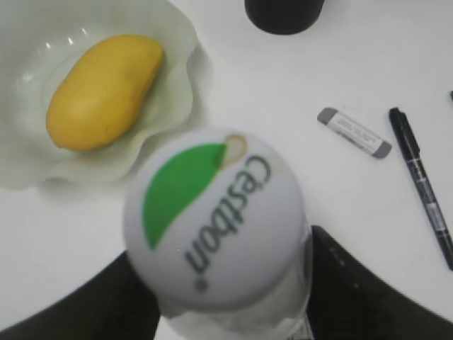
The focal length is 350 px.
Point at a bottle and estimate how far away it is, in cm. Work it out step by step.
Location: (277, 17)
Opposite edges: (249, 17), (318, 17)
Apparent size = 318 - 249 = 69 px
Real size ≈ 6.5 cm
Depth = focal length · real size / apparent size = 350 · 6.5 / 69 = 33.0 cm
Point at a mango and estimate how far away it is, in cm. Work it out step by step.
Location: (95, 106)
Opposite edges: (75, 150), (128, 34)
Apparent size = √((128 - 75)² + (150 - 34)²) = 128 px
Real size ≈ 10.4 cm
Depth = focal length · real size / apparent size = 350 · 10.4 / 128 = 28.4 cm
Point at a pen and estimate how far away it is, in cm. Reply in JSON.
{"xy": [409, 148], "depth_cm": 29.3}
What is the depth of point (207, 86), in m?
0.326
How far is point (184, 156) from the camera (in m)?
0.072
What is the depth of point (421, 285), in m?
0.267
